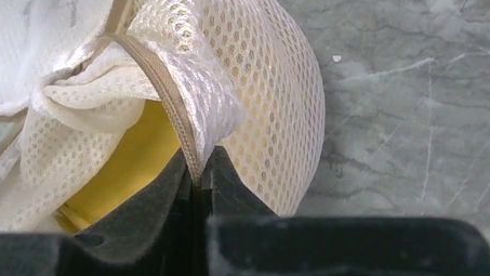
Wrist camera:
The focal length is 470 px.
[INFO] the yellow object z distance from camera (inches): 9.8
